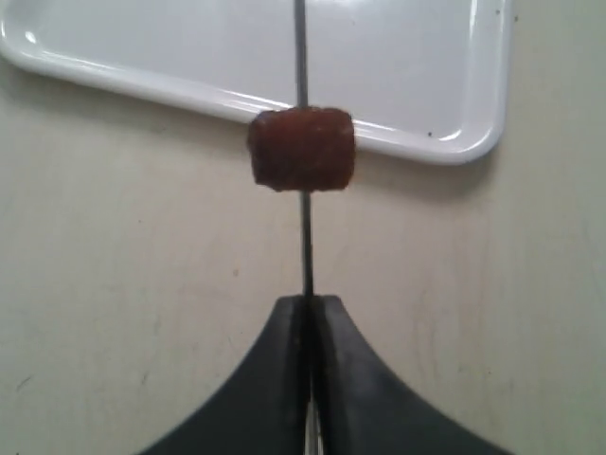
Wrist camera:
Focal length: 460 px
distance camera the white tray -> 24.1 cm.
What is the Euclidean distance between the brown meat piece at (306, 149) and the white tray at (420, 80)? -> 17.2 cm.
